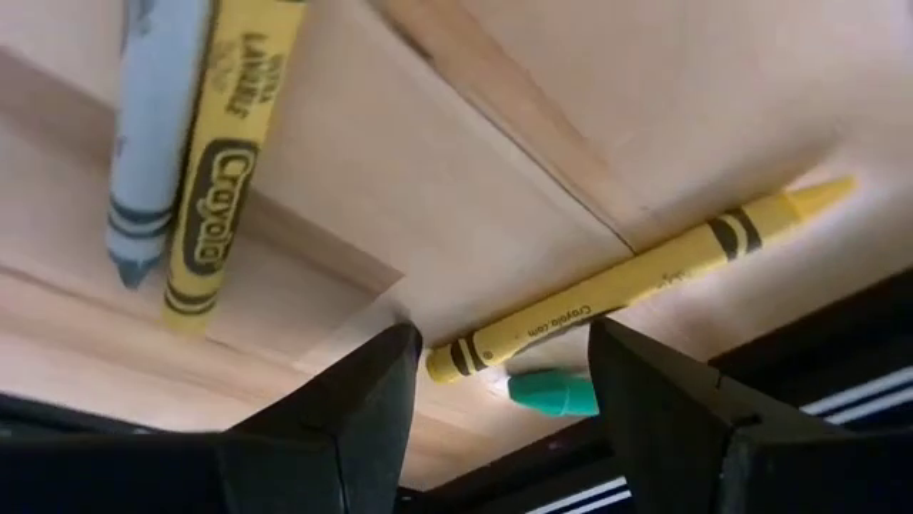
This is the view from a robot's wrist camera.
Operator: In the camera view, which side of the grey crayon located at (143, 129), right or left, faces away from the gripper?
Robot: left
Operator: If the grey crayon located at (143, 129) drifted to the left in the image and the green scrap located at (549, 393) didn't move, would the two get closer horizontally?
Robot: no
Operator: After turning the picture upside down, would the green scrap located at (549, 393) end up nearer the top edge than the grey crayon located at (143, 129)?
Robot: yes
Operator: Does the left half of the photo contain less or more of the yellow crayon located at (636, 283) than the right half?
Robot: less
